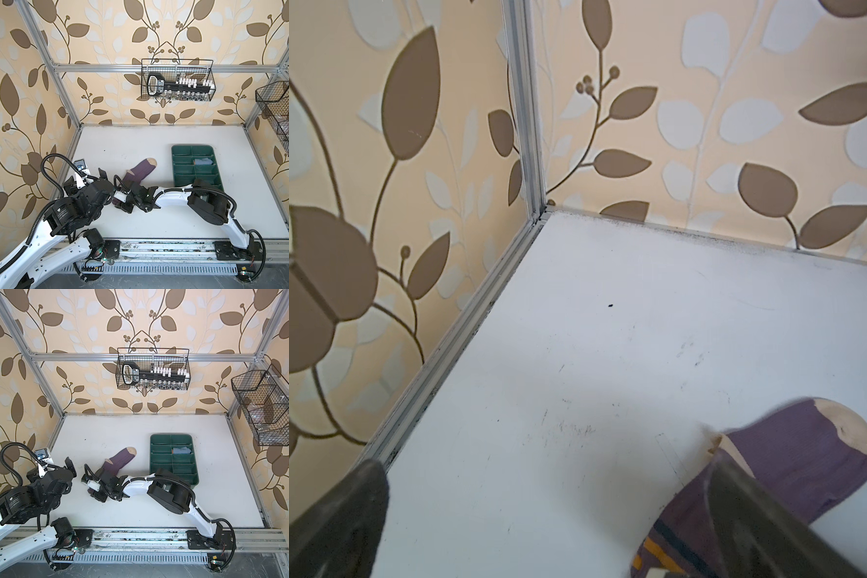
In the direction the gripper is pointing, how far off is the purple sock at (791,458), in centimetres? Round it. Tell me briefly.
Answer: Roughly 18 cm.
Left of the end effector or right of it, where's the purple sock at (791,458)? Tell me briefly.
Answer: The purple sock at (791,458)? right.
